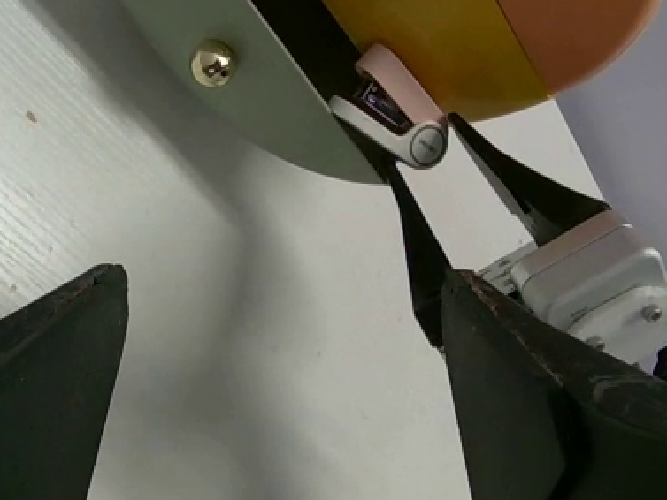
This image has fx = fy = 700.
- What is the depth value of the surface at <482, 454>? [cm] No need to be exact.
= 12
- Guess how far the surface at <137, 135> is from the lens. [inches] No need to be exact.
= 14
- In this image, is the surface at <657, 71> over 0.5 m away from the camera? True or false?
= True
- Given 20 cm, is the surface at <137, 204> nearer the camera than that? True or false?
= False
